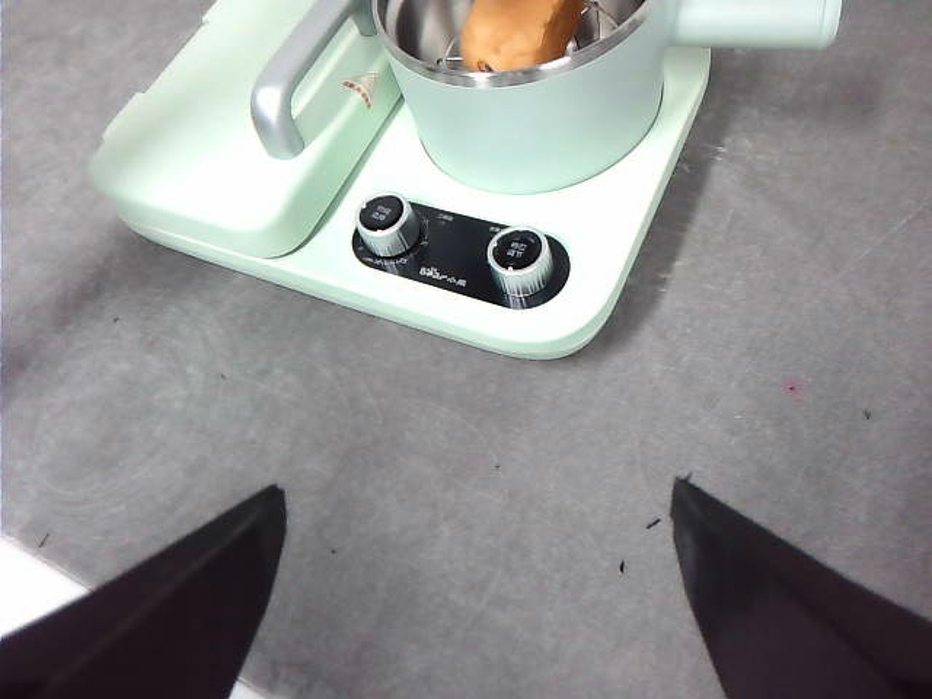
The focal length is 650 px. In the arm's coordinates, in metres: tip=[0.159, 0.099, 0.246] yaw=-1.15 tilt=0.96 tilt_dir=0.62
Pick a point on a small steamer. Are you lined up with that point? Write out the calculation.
Small steamer: at (532, 102)
Spot straight below the gripper: (604, 662)
Gap right in the picture ~ 0.001 m
Gap up in the picture ~ 0.235 m
Picture right, in the arm's axes = (cos(yaw), sin(yaw)) = (cos(-1.15), sin(-1.15)) = (0.408, -0.913)
Picture up, in the arm's axes = (-sin(yaw), cos(yaw)) = (0.913, 0.408)
Move = gap right * picture right + gap up * picture up = 0.001 * (0.408, -0.913) + 0.235 * (0.913, 0.408) = (0.215, 0.095) m
Goal = tip + move = (0.159, 0.099) + (0.215, 0.095) = (0.374, 0.194) m
Length of the move = sqrt(0.215**2 + 0.095**2) = 0.235 m
Lined up (within 0.02 m)? 0.235 >= 0.02, so no
